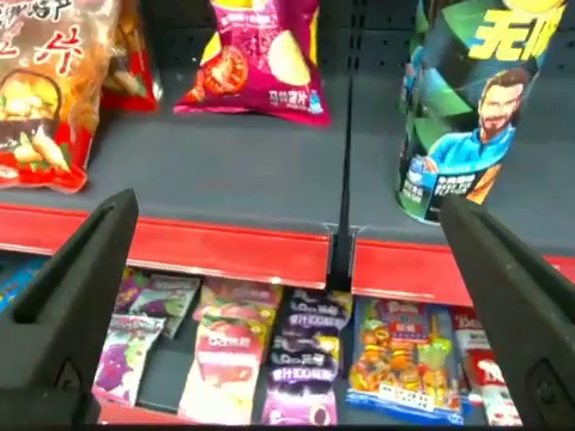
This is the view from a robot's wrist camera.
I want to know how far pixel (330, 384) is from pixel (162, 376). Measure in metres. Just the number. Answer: 0.263
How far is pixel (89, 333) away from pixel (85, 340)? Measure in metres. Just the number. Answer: 0.002
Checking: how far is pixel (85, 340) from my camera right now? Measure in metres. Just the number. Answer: 0.085
